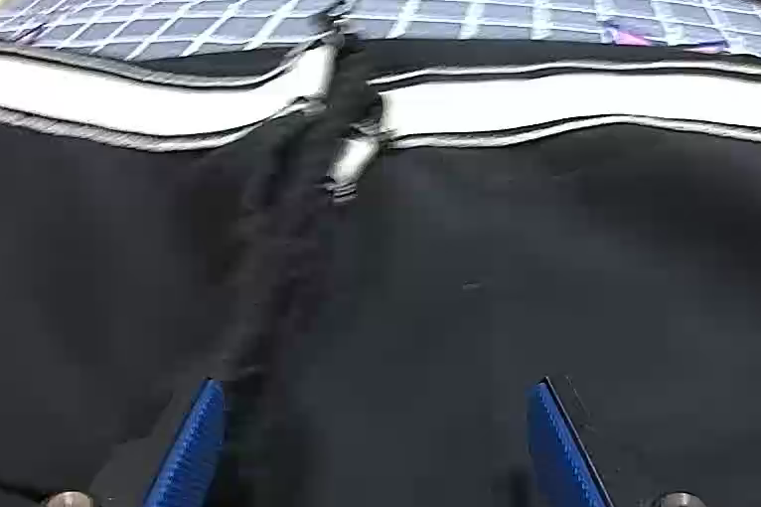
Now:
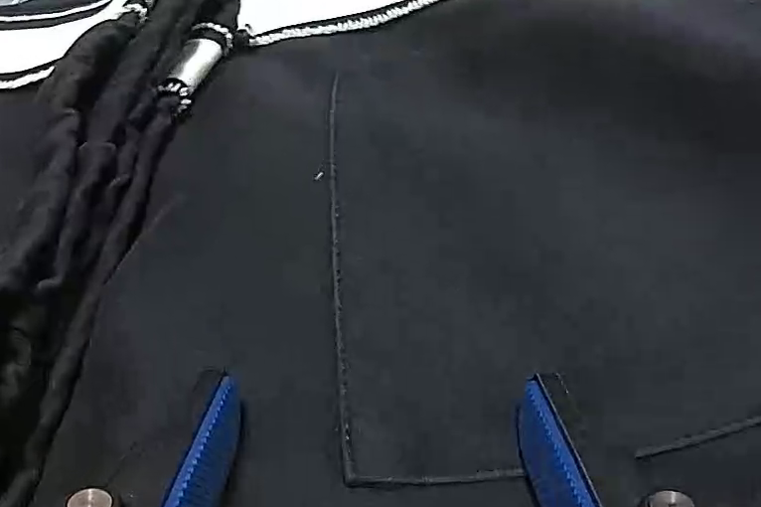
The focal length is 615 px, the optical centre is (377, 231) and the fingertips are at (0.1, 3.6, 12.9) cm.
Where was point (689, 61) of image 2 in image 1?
out of view
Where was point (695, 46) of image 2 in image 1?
out of view
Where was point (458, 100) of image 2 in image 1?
[575, 223]
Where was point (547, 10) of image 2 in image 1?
[656, 149]
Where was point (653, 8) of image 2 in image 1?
[745, 155]
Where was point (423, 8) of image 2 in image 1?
[551, 135]
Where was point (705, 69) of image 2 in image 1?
out of view
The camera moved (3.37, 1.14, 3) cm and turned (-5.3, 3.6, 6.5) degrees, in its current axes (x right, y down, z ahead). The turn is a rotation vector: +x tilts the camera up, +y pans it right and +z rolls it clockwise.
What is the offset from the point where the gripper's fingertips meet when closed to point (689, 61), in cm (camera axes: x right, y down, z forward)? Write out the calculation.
Same point in image 1: out of view, so can't triangulate
Estimated depth ≈ 15.5 cm
Right of the camera ≈ 9.0 cm
Down from the camera ≈ -4.9 cm
From the fingertips = (right, down, depth) - fingertips = (9.0, -4.9, 15.5) - (0.1, 3.6, 12.9) = (8.9, -8.5, 2.6) cm
Between the fingers? no
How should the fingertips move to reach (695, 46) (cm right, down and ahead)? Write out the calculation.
Same point in image 1: out of view, so can't triangulate
Estimated depth ≈ 15.7 cm
Right of the camera ≈ 9.3 cm
Down from the camera ≈ -5.4 cm
From the fingertips = (right, down, depth) - fingertips = (9.3, -5.4, 15.7) - (0.1, 3.6, 12.9) = (9.2, -9.0, 2.8) cm
Between the fingers? no
